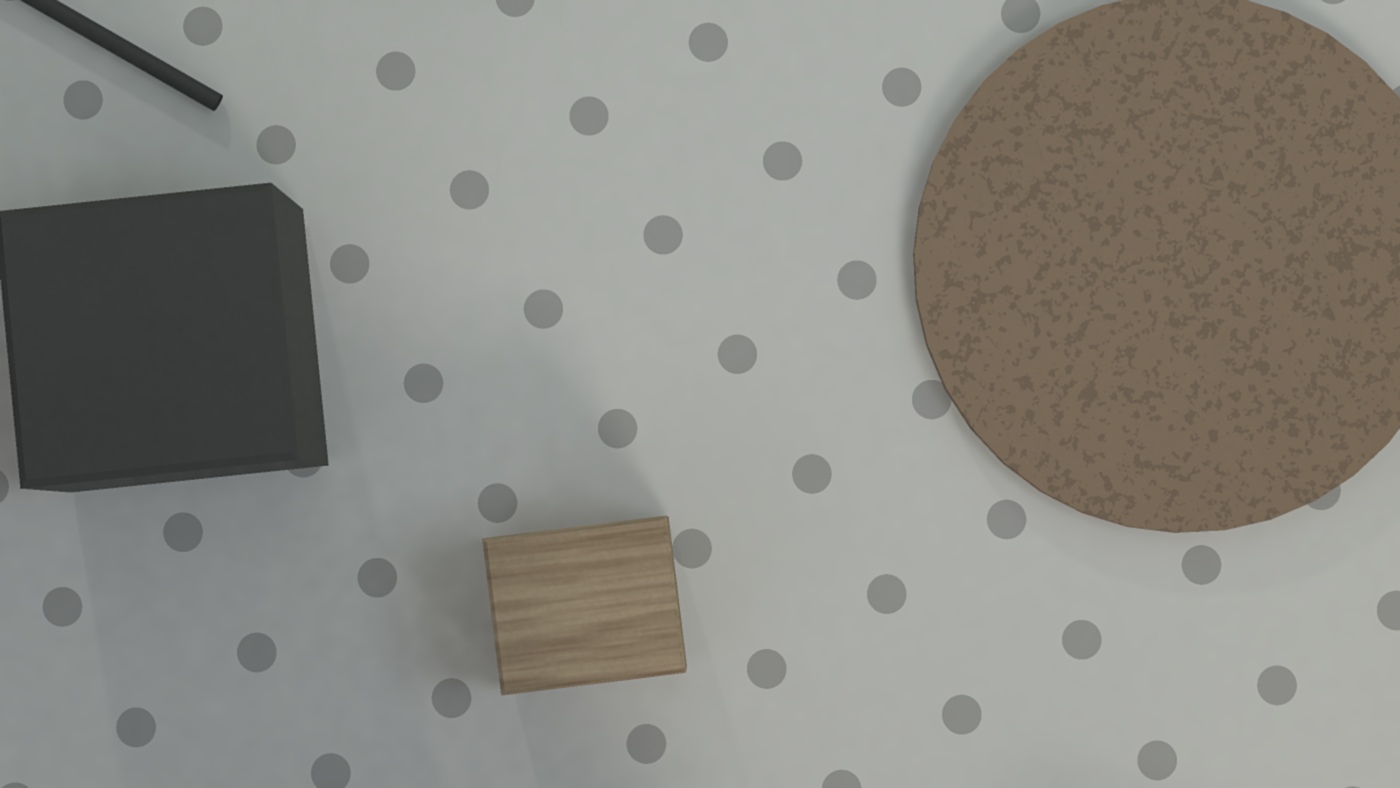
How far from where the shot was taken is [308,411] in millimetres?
507

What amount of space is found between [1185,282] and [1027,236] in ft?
0.09

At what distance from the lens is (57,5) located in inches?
20.82

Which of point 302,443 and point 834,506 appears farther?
point 834,506

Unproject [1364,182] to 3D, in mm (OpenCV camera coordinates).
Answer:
(106, -34, 526)

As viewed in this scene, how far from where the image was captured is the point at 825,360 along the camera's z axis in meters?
0.53

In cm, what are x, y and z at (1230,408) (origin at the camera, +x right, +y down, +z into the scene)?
(8.5, 0.2, 52.4)

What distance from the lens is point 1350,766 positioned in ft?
1.73

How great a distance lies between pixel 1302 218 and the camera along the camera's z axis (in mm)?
526

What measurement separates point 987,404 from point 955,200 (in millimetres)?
33

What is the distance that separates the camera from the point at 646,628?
1.631ft

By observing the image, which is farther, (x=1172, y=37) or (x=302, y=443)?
(x=1172, y=37)

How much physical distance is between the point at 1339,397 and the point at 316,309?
16.5cm

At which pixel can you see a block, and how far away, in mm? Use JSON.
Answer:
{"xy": [584, 605], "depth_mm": 497}

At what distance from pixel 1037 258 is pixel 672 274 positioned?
5.9 centimetres

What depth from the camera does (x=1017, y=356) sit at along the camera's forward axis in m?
0.53

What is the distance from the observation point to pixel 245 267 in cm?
48.8
